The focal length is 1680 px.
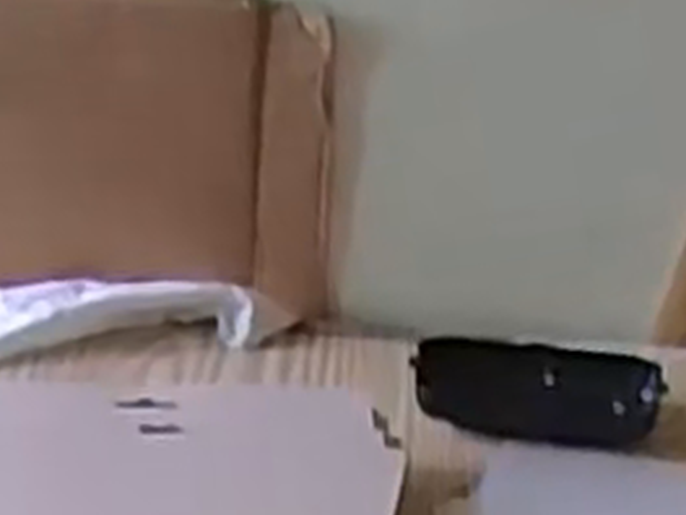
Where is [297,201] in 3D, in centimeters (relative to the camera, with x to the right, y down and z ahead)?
(-2.3, -2.8, 85.5)

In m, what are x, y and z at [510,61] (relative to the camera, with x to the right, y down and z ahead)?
(0.079, -0.094, 0.822)

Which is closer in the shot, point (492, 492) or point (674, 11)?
point (492, 492)

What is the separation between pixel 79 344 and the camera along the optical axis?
0.85 m

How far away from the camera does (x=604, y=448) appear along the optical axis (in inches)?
30.53

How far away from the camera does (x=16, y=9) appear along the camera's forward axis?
0.81 m

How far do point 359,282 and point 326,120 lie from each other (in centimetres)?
9.0

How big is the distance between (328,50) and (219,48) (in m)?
0.05

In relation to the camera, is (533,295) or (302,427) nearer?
(302,427)

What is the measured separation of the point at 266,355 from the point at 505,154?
15.3 centimetres

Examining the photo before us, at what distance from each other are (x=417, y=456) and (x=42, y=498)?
17.7cm

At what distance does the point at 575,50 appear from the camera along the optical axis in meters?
0.82

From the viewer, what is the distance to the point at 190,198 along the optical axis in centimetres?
85.9

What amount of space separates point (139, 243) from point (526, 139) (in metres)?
0.20

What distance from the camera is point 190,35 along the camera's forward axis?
0.82m

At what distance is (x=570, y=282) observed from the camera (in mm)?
863

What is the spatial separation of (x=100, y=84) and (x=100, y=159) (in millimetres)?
42

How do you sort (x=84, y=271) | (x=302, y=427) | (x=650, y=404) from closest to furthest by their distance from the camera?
(x=302, y=427) → (x=650, y=404) → (x=84, y=271)

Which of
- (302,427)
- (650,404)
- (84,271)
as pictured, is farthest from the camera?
(84,271)

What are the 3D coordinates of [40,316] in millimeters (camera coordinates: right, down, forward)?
(-154, 30, 849)

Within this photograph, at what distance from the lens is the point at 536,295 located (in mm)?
866

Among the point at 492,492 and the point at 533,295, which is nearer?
the point at 492,492

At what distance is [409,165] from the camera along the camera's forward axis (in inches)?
33.28
